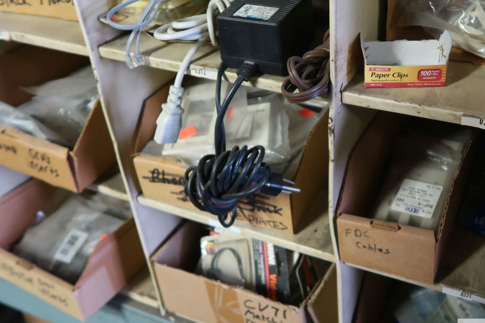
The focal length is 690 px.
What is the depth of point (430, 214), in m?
0.685
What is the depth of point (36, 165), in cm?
79.4
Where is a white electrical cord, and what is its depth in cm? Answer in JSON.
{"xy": [186, 33], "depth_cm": 65.1}
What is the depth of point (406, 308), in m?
0.835
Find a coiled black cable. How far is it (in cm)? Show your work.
Pixel: (227, 164)
Edges: (221, 224), (245, 62)
Size in pixels = sqrt((245 - 221)**2 + (224 - 62)**2) = 164 px
Real size ~ 15.2 cm
Distance from the camera = focal length * real size / size in pixels = 690 * 15.2 / 164 = 64.0 cm
